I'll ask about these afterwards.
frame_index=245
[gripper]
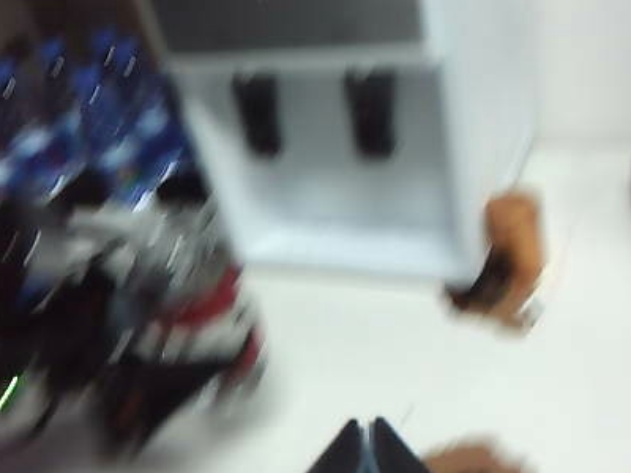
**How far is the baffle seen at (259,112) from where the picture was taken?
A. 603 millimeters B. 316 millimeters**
A

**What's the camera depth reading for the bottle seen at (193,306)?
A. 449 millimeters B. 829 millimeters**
A

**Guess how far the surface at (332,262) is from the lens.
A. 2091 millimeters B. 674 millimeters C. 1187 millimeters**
B

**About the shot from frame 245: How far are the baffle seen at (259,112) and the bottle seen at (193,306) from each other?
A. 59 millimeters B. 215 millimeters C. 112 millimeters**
B

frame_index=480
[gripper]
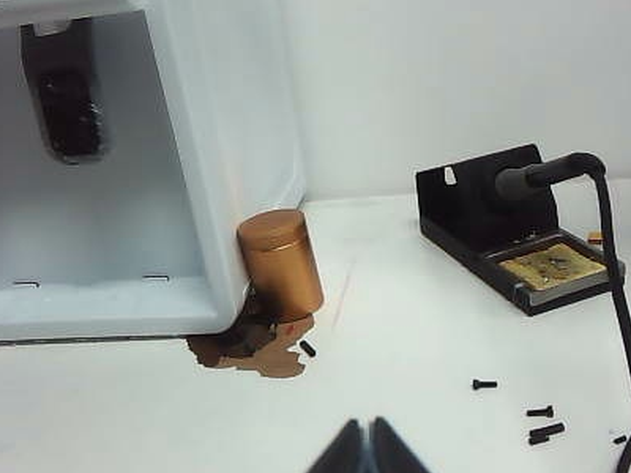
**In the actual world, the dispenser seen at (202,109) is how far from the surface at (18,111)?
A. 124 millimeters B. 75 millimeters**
A

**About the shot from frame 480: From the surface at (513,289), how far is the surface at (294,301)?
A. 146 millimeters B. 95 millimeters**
A

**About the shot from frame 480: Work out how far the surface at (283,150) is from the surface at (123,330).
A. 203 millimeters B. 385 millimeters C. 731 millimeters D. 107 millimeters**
A

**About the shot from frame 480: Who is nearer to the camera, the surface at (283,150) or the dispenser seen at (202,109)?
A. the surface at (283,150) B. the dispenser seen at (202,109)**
B

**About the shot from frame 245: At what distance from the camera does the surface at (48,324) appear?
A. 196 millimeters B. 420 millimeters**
B

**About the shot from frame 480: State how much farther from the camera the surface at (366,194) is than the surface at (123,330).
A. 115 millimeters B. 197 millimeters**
B

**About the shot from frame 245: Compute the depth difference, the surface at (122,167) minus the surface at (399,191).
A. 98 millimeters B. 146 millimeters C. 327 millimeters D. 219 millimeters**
D

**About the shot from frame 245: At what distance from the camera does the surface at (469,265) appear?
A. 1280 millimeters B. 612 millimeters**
B

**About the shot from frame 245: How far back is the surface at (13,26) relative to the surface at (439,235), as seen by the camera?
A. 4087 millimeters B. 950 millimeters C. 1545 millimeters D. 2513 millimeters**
C

